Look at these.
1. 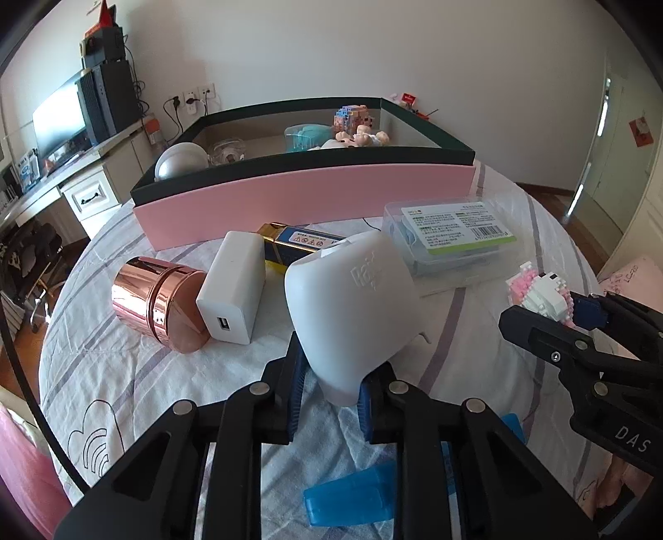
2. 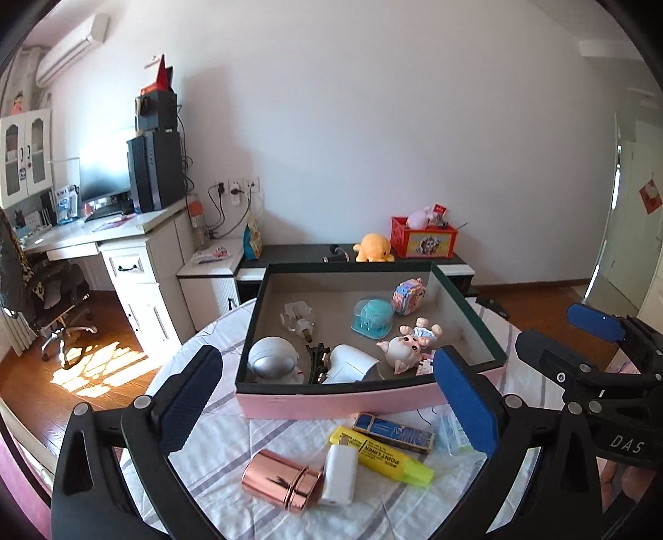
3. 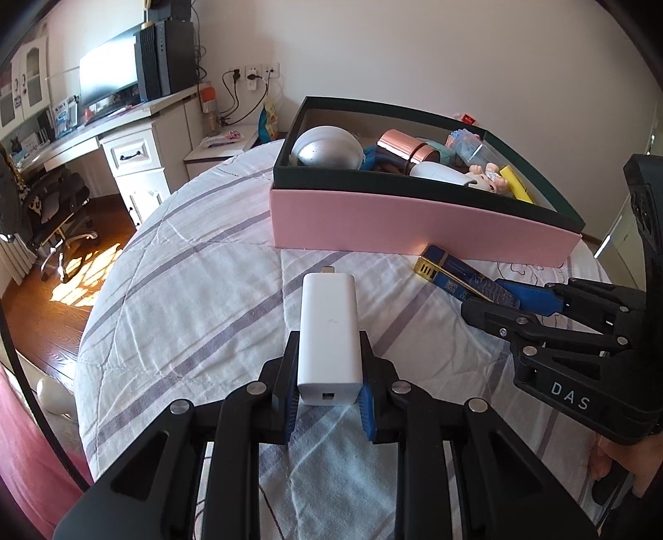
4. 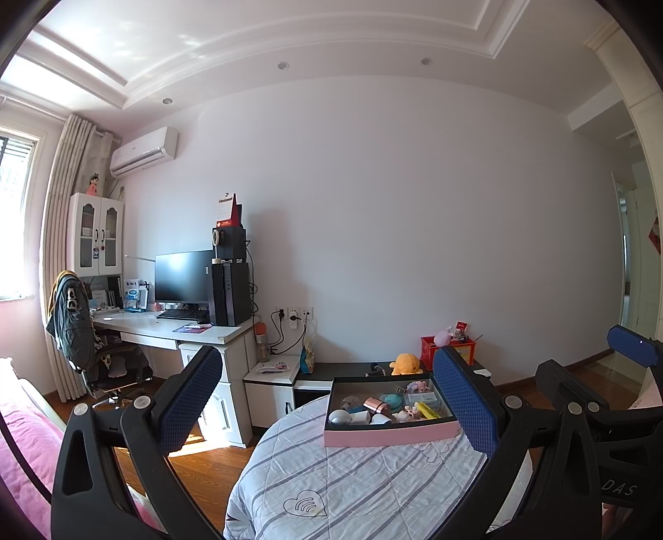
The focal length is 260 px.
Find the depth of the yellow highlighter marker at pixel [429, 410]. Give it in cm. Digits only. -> 47.2
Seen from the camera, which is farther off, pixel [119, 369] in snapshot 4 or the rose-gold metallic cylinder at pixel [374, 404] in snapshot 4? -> pixel [119, 369] in snapshot 4
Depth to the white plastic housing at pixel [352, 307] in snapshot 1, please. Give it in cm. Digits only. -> 8.2
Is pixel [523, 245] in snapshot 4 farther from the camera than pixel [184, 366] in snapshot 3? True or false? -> True
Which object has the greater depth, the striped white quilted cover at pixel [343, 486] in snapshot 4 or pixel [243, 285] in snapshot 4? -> pixel [243, 285] in snapshot 4
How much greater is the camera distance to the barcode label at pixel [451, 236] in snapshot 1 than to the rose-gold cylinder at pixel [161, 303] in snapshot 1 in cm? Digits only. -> 3.5
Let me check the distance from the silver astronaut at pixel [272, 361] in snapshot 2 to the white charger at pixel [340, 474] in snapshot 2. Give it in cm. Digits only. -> 11.8
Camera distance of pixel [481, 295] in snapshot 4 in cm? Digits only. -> 157.9
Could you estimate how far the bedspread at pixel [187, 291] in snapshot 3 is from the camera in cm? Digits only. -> 13.8
